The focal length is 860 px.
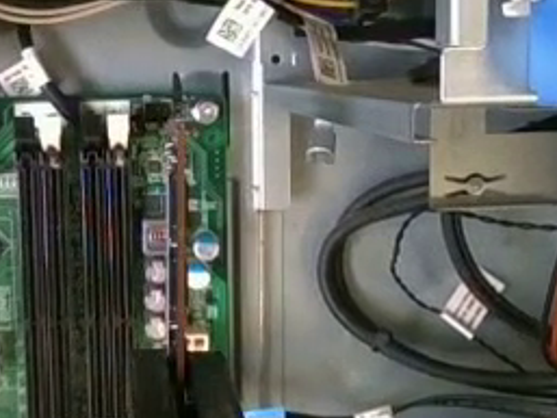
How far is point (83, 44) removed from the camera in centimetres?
27.2

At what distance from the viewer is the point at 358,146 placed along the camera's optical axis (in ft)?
0.984

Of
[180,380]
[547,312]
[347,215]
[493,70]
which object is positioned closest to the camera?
[493,70]

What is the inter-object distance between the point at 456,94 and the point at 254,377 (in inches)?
7.36

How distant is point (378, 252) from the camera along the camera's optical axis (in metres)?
0.309

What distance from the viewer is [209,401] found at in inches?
5.61

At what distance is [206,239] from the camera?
0.274m

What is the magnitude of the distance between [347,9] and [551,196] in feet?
0.252

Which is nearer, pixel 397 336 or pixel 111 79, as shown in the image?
pixel 111 79

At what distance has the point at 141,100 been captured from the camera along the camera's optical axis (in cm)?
26.9

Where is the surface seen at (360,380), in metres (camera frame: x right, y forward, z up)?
(0.027, 0.315, -0.060)

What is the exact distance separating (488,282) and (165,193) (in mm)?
103

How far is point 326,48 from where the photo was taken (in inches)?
9.73

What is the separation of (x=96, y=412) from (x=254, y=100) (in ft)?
0.375

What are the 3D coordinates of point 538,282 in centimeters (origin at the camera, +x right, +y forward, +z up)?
(8.8, 31.8, -2.5)

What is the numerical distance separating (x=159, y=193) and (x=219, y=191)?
0.065ft

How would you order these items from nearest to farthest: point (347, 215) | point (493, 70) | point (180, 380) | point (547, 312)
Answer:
point (493, 70) → point (180, 380) → point (547, 312) → point (347, 215)

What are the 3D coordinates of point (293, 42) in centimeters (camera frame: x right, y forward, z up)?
(0.5, 28.1, 5.4)

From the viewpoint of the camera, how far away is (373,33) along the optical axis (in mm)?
261

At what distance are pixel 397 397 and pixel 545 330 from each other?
0.067 metres

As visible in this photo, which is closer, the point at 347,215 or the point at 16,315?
the point at 16,315

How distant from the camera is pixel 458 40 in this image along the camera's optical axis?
13.3 cm

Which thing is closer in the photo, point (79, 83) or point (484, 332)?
point (79, 83)
